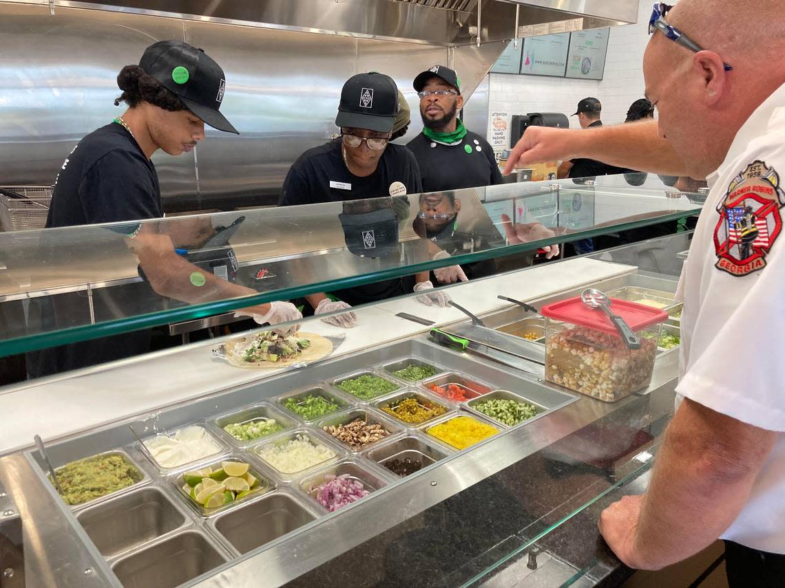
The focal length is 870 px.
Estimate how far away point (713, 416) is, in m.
1.064
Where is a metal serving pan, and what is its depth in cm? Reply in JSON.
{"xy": [132, 520], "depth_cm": 138.4}
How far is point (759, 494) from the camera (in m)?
1.159
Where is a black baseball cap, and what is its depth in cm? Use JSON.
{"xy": [189, 79], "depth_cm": 195.2}
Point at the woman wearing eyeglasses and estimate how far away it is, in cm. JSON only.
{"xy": [360, 180], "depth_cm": 254.9}
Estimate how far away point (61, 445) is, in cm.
143.7
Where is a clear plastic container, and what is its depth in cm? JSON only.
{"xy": [600, 348], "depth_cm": 161.5}
